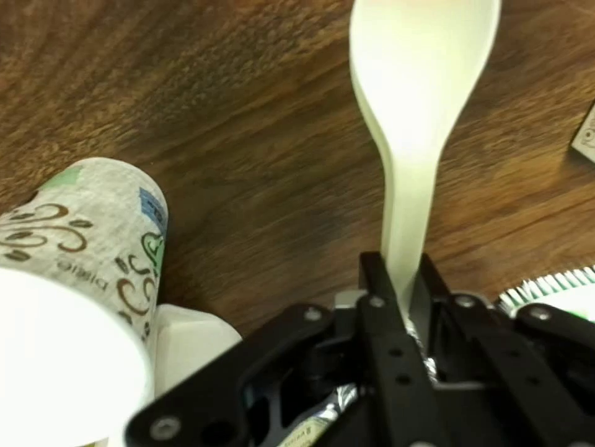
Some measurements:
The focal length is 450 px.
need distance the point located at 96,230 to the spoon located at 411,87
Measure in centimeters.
approx. 13.0 cm
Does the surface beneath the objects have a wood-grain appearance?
Yes, it does.
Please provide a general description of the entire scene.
A black gripper holds a pale plastic spoon above a brown surface with visible wood grain. A patterned paper cup and smooth white items are at the left, while a bristled object is partly visible at the right. A shiny, silvery item also appears behind the gripper near the bottom.
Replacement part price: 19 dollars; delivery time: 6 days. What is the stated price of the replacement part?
The stated price of the replacement part is 19 dollars.
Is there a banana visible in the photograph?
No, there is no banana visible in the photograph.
